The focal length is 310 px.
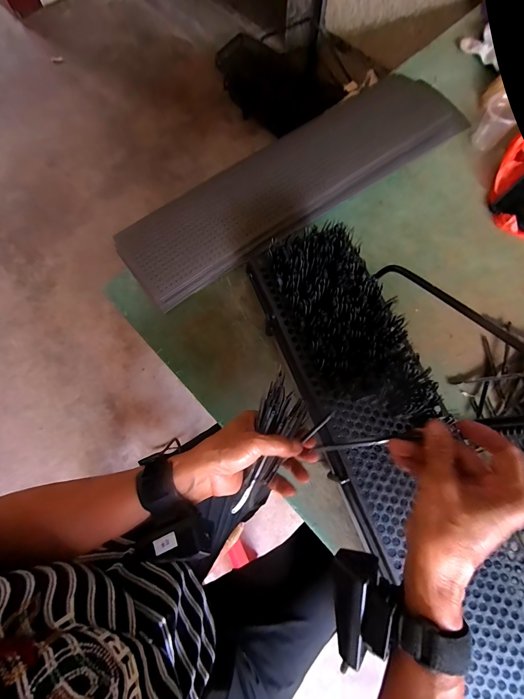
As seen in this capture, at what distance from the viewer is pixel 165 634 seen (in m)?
0.317

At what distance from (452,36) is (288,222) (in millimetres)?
605

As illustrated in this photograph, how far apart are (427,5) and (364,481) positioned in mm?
1196

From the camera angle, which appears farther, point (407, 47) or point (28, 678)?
point (407, 47)

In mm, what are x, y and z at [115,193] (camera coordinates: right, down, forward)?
(-578, -615, 1227)

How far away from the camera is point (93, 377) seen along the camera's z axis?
3.294ft

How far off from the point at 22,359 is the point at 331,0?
1.546 meters

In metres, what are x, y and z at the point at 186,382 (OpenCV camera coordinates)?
(-0.108, 0.048, 0.448)

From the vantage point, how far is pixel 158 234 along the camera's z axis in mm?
491

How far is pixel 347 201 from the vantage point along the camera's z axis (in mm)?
541

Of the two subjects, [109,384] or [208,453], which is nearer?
[208,453]

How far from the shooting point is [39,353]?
1.057 meters

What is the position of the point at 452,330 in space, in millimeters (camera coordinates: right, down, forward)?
(293, -29, 478)

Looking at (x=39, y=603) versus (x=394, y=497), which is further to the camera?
(x=394, y=497)

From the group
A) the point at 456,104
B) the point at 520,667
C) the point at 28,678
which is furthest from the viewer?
the point at 456,104

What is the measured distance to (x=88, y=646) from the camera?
0.729ft

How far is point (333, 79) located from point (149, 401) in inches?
53.61

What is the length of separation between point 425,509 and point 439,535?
0.017m

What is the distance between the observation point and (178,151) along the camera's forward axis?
131.9 centimetres

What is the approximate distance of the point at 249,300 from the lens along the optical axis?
48.8cm

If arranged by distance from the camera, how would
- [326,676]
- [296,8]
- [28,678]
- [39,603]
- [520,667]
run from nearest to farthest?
[28,678], [39,603], [520,667], [326,676], [296,8]

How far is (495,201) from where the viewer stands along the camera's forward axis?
54.1 cm

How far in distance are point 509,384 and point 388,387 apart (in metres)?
0.246
